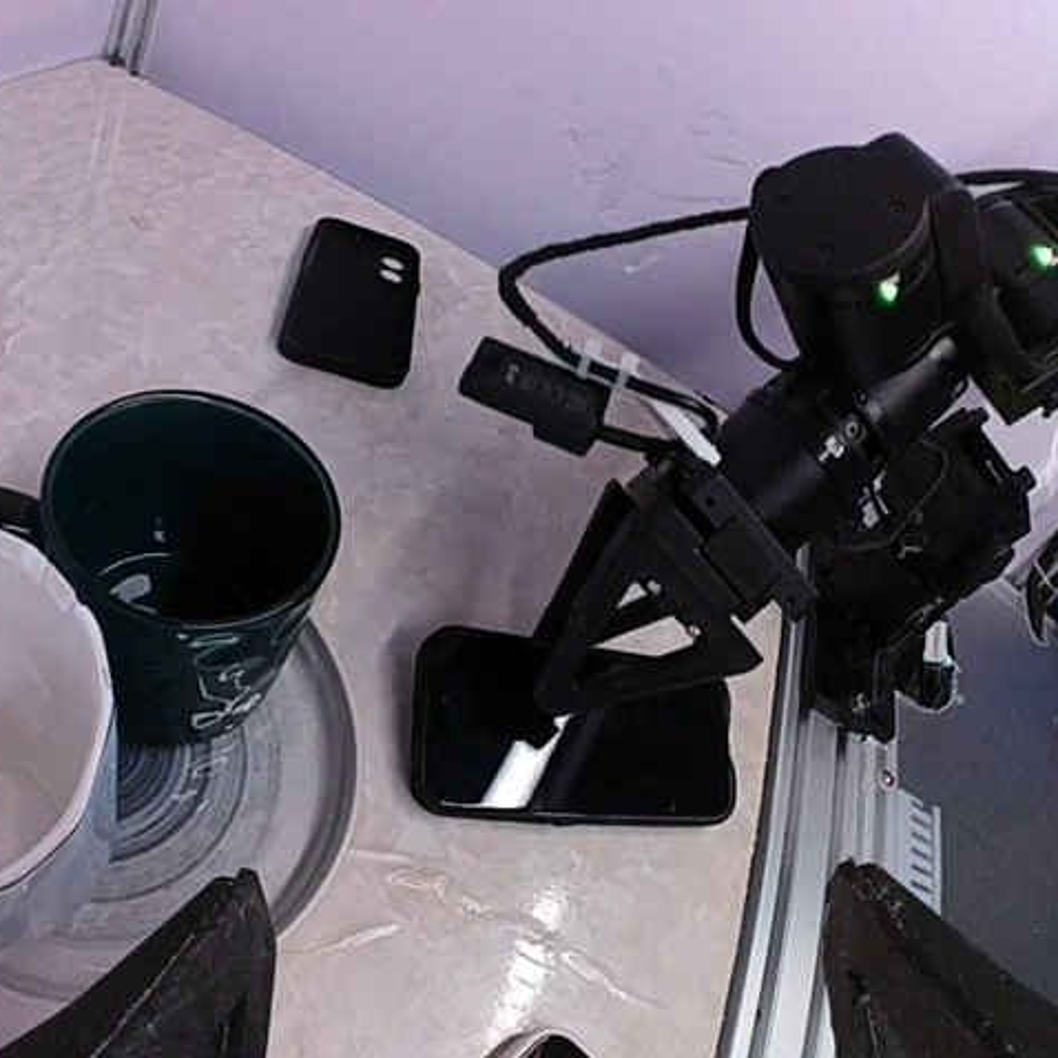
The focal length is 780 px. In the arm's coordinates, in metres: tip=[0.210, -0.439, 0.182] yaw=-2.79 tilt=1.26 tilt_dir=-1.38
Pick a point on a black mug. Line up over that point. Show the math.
Black mug: pixel (187, 514)
Spot straight below the gripper: (307, 1036)
Offset right in the picture ~ -0.076 m
Offset up in the picture ~ 0.153 m
Picture right, in the arm's axes = (cos(yaw), sin(yaw)) = (cos(-2.79), sin(-2.79)) = (-0.939, -0.344)
Picture up, in the arm's axes = (-sin(yaw), cos(yaw)) = (0.344, -0.939)
Move = offset right * picture right + offset up * picture up = -0.076 * (-0.939, -0.344) + 0.153 * (0.344, -0.939) = (0.124, -0.118) m
New position = tip + move = (0.210, -0.439) + (0.124, -0.118) = (0.334, -0.557) m
Distance to move = sqrt(0.124**2 + (-0.118)**2) = 0.171 m
Lined up to begin with (within 0.02 m)? 0.171 >= 0.02, so no
